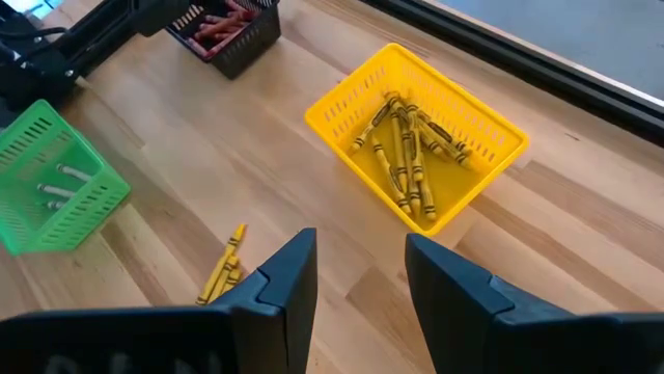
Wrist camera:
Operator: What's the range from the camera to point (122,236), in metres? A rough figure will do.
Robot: 0.36m.
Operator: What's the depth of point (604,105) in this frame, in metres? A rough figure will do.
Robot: 0.30m.
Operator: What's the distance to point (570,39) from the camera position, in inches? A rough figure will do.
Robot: 51in.
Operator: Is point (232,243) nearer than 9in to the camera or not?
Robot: No.
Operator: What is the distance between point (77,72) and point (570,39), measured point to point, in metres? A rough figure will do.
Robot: 1.58m.
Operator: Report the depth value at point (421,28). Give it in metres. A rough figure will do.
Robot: 0.38m.
